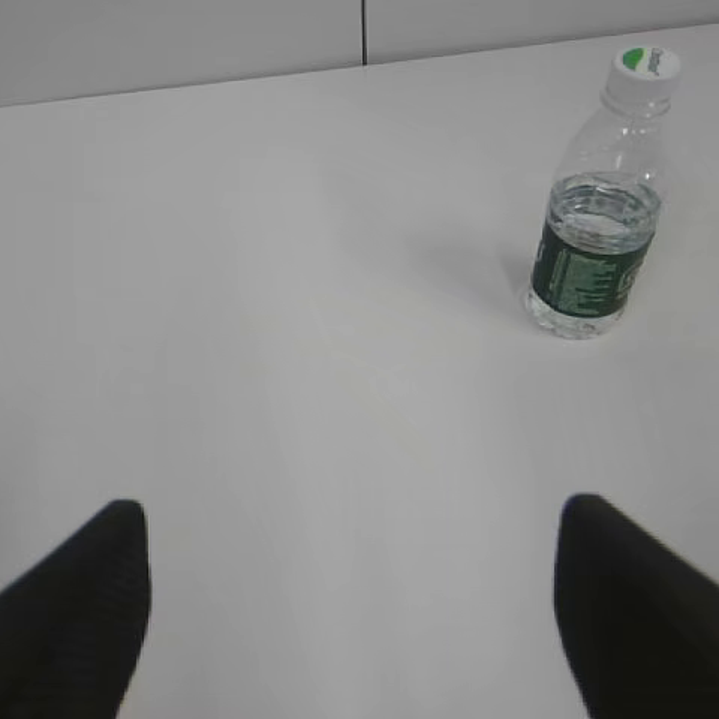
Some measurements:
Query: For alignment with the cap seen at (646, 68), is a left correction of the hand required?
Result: no
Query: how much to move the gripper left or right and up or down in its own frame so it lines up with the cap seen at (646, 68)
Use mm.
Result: right 145 mm / up 67 mm
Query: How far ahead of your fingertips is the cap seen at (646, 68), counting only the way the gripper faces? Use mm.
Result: around 282 mm
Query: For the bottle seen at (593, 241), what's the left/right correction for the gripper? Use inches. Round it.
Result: right 5 in
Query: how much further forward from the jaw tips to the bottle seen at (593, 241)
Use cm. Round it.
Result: around 29 cm
